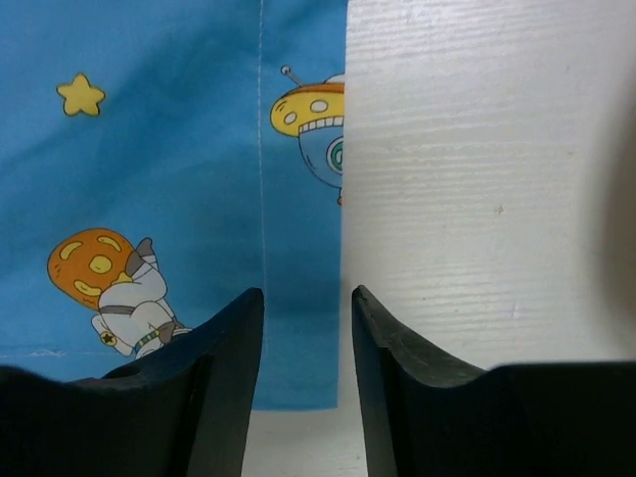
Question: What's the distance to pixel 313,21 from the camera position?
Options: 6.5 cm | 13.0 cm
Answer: 13.0 cm

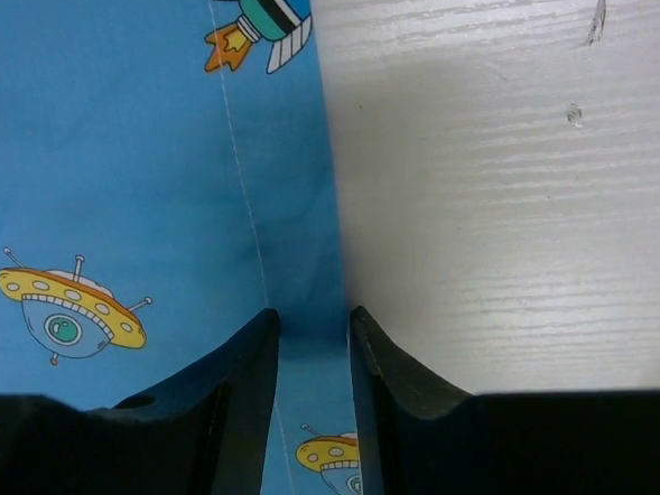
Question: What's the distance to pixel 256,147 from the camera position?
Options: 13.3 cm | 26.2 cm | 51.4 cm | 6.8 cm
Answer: 13.3 cm

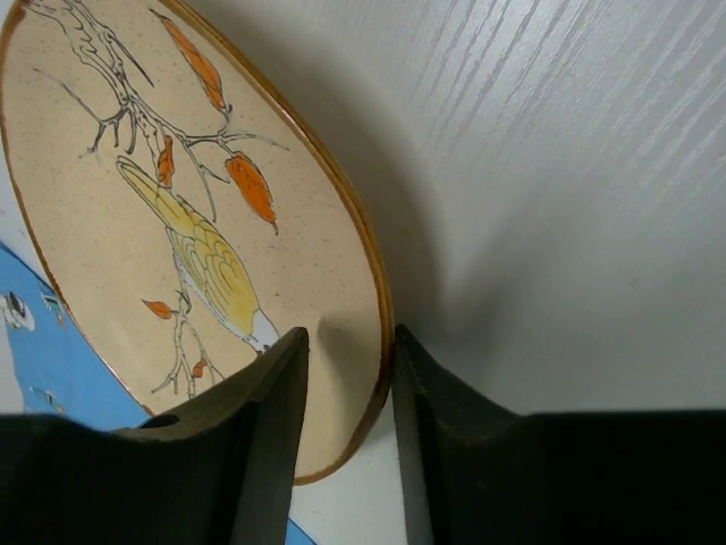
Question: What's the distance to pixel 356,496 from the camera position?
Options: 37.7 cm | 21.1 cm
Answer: 21.1 cm

